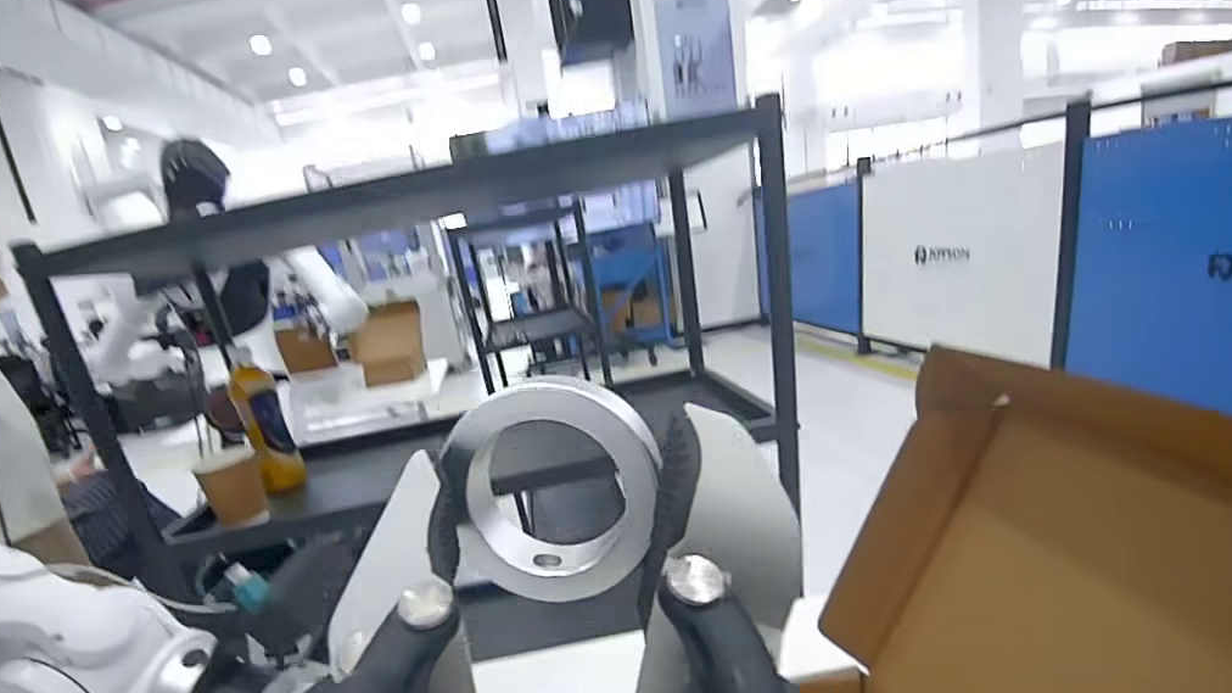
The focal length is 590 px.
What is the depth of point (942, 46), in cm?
410.4
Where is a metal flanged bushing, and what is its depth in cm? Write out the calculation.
Location: (581, 404)
Edge pixels: (530, 381), (582, 598)
Apparent span = √((582 - 530)² + (598 - 381)²) = 223 px
True span ≈ 5.0 cm
Depth = focal length · true span / apparent span = 590 · 5.0 / 223 = 13.2 cm
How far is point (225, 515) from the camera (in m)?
0.691
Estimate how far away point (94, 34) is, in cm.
392.8
